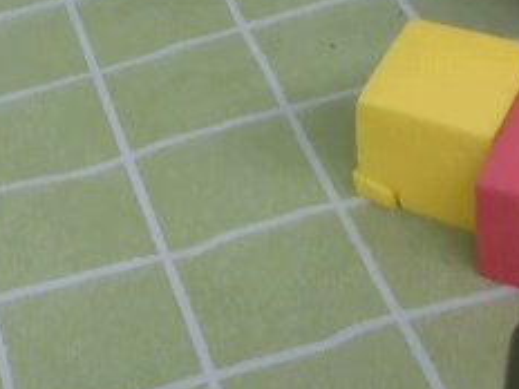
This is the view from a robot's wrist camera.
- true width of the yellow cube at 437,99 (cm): 3.4
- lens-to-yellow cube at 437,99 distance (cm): 33.3
